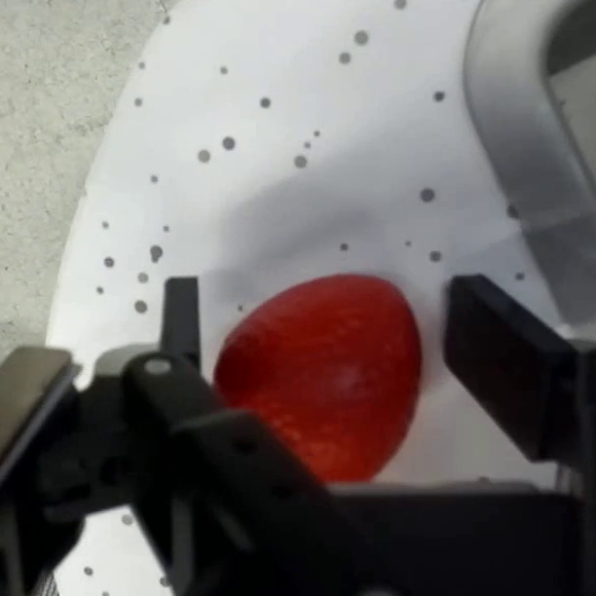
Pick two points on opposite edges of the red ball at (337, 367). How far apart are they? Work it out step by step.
Actual size: about 4.1 cm
Opposite edges: (263, 304), (408, 427)
Size in pixels = sqrt((408 - 263)^2 + (427 - 304)^2) = 190 px
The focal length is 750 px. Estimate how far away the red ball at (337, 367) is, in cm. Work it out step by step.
Depth = focal length * actual size / size in pixels = 750 * 4.1 / 190 = 16.2 cm
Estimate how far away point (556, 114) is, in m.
0.15
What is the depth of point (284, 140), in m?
0.17
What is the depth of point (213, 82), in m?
0.17
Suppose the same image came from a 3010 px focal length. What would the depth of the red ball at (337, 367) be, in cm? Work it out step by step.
Depth = focal length * actual size / size in pixels = 3010 * 4.1 / 190 = 65.0 cm
